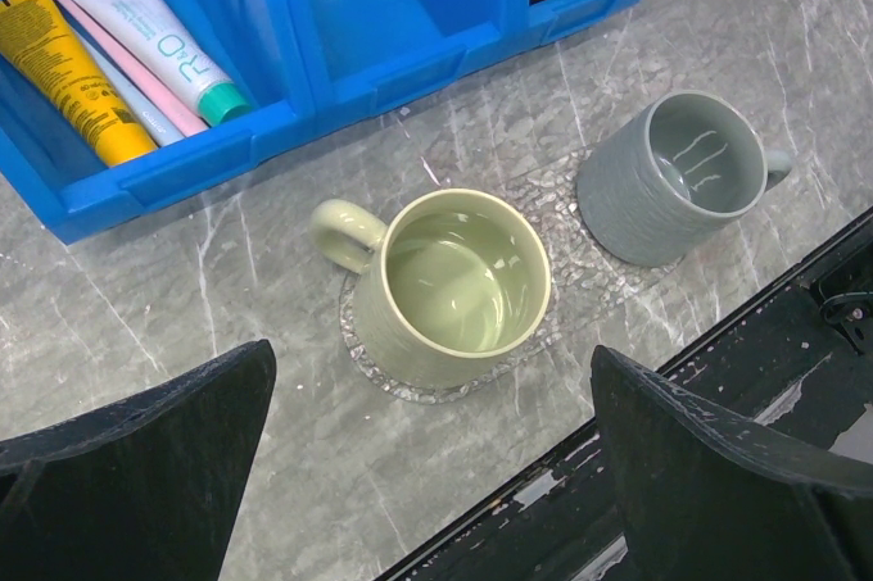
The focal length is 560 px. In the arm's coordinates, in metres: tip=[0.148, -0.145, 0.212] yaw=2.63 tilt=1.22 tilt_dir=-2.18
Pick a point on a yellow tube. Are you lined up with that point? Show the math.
Yellow tube: at (58, 69)
Where the gripper would land if lowered vertically: (348, 422)
Error right in the image ≈ -0.185 m
Error up in the image ≈ 0.189 m
Image right, in the arm's axes = (cos(yaw), sin(yaw)) = (cos(2.63), sin(2.63)) = (-0.872, 0.490)
Image up, in the arm's axes = (-sin(yaw), cos(yaw)) = (-0.490, -0.872)
Move = error right × image right + error up × image up = -0.185 × (-0.872, 0.490) + 0.189 × (-0.490, -0.872) = (0.069, -0.255) m
Target = tip + move = (0.148, -0.145) + (0.069, -0.255) = (0.217, -0.400) m
Distance to move = √(0.069² + (-0.255)²) = 0.264 m
Lined up (within 0.02 m)? 0.264 ≥ 0.02, so no
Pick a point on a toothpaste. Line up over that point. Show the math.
Toothpaste: at (153, 40)
Where the gripper would land if lowered vertically: (348, 422)
Error right in the image ≈ -0.140 m
Error up in the image ≈ 0.221 m
Image right, in the arm's axes = (cos(yaw), sin(yaw)) = (cos(2.63), sin(2.63)) = (-0.872, 0.490)
Image up, in the arm's axes = (-sin(yaw), cos(yaw)) = (-0.490, -0.872)
Move = error right × image right + error up × image up = -0.140 × (-0.872, 0.490) + 0.221 × (-0.490, -0.872) = (0.014, -0.261) m
Target = tip + move = (0.148, -0.145) + (0.014, -0.261) = (0.162, -0.406) m
Distance to move = √(0.014² + (-0.261)²) = 0.261 m
Already lined up (within 0.02 m)? 0.261 ≥ 0.02, so no
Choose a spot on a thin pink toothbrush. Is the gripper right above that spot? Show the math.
Thin pink toothbrush: at (158, 92)
Where the gripper would land if lowered vertically: (348, 422)
Error right in the image ≈ -0.135 m
Error up in the image ≈ 0.195 m
Image right, in the arm's axes = (cos(yaw), sin(yaw)) = (cos(2.63), sin(2.63)) = (-0.872, 0.490)
Image up, in the arm's axes = (-sin(yaw), cos(yaw)) = (-0.490, -0.872)
Move = error right × image right + error up × image up = -0.135 × (-0.872, 0.490) + 0.195 × (-0.490, -0.872) = (0.022, -0.236) m
Target = tip + move = (0.148, -0.145) + (0.022, -0.236) = (0.170, -0.381) m
Distance to move = √(0.022² + (-0.236)²) = 0.237 m
Lined up (within 0.02 m)? 0.237 ≥ 0.02, so no
